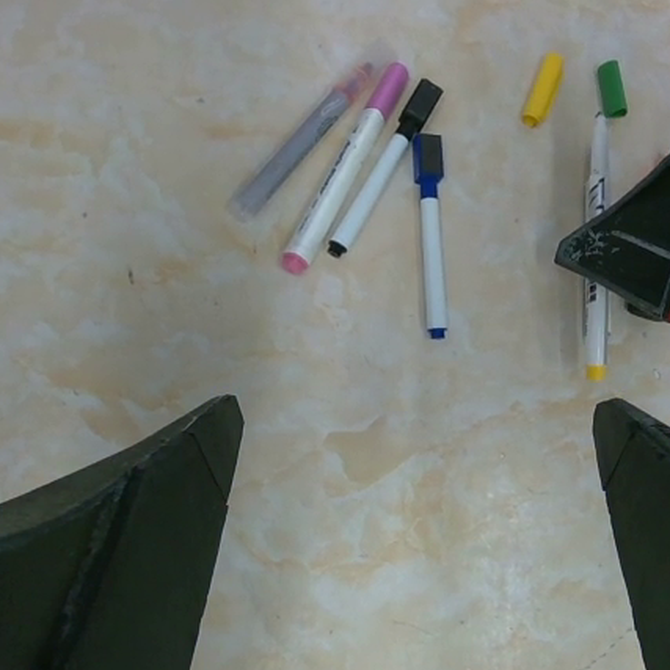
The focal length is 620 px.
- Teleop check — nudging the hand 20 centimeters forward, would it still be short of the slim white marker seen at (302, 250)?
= no
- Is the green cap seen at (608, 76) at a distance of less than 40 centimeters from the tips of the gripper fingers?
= yes
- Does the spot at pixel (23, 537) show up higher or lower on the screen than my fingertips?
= lower
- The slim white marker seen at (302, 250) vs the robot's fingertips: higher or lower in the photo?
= higher
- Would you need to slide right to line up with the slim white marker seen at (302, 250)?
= no
